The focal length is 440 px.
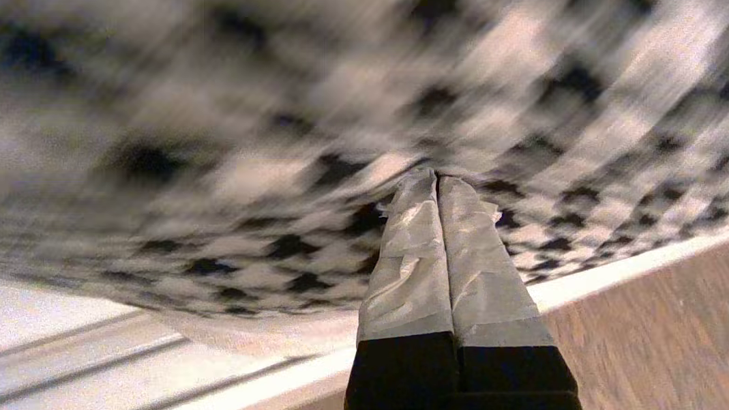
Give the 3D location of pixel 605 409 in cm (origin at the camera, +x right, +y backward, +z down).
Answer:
(24.9, -44.6, 21.3)

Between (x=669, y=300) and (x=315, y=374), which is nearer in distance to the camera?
(x=315, y=374)

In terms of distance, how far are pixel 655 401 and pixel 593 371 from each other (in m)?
0.07

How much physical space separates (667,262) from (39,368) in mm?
633

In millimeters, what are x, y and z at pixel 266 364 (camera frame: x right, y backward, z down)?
(-80, -368, 131)

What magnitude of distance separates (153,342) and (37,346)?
82 millimetres

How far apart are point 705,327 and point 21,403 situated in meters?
0.66

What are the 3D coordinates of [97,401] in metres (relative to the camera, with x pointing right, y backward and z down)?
(-0.204, -0.349, 0.150)

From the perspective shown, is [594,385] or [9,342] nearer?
[9,342]

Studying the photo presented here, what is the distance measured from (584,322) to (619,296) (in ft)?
0.19

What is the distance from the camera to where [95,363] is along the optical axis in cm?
35.6

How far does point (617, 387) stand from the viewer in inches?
17.93

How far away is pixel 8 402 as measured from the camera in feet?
1.12

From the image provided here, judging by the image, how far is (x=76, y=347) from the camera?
35.6 cm

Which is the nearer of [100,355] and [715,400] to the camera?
[100,355]

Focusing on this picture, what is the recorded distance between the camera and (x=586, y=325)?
0.48 metres

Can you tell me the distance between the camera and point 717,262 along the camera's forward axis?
0.52 meters

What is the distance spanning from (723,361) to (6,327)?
69.2 cm

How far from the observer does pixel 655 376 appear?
462 millimetres

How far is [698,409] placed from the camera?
0.45m

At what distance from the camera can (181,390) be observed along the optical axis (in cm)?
35.7
